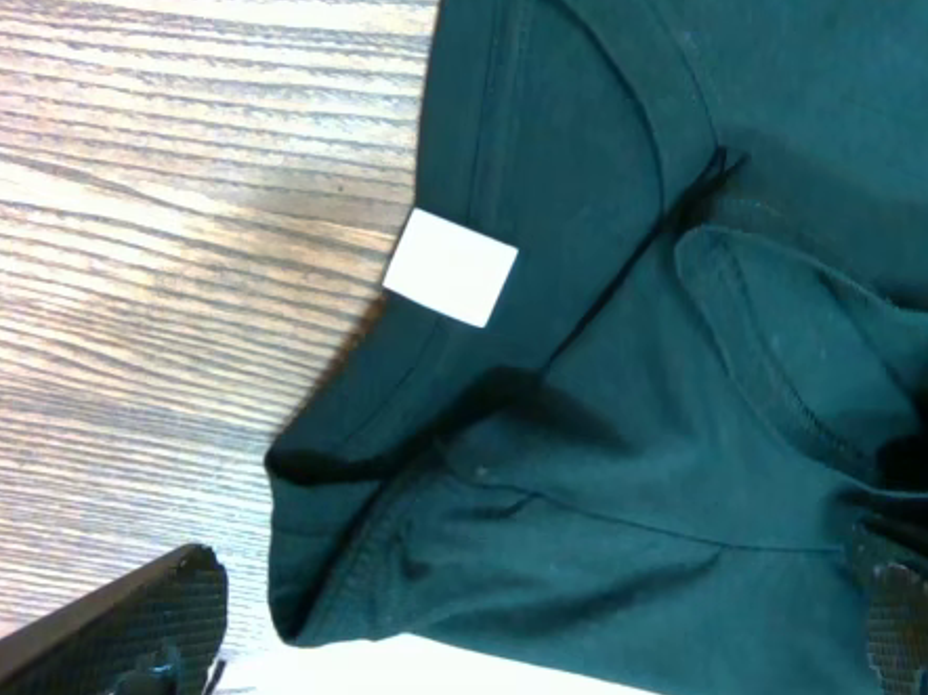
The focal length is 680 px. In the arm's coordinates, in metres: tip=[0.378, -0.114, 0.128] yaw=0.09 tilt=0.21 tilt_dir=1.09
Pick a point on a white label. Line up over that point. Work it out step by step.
White label: at (450, 267)
Spot straight below the gripper: (503, 332)
Gap right in the picture ~ -0.016 m
Gap up in the picture ~ 0.023 m
Picture right, in the arm's axes = (cos(yaw), sin(yaw)) = (cos(0.09), sin(0.09)) = (0.996, 0.090)
Picture up, in the arm's axes = (-sin(yaw), cos(yaw)) = (-0.090, 0.996)
Move = gap right * picture right + gap up * picture up = -0.016 * (0.996, 0.090) + 0.023 * (-0.090, 0.996) = (-0.018, 0.021) m
New position = tip + move = (0.378, -0.114) + (-0.018, 0.021) = (0.360, -0.093) m
Distance to move = sqrt((-0.018)**2 + 0.021**2) = 0.028 m
Lined up already (within 0.02 m)? 0.028 >= 0.02, so no
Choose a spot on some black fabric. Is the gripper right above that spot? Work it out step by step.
Black fabric: at (901, 332)
Spot straight below the gripper: (503, 332)
Gap right in the picture ~ 0.138 m
Gap up in the picture ~ -0.001 m
Picture right, in the arm's axes = (cos(yaw), sin(yaw)) = (cos(0.09), sin(0.09)) = (0.996, 0.090)
Picture up, in the arm's axes = (-sin(yaw), cos(yaw)) = (-0.090, 0.996)
Move = gap right * picture right + gap up * picture up = 0.138 * (0.996, 0.090) + (-0.001) * (-0.090, 0.996) = (0.138, 0.011) m
New position = tip + move = (0.378, -0.114) + (0.138, 0.011) = (0.516, -0.103) m
Distance to move = sqrt(0.138**2 + 0.011**2) = 0.138 m
Lined up (within 0.02 m)? 0.138 >= 0.02, so no
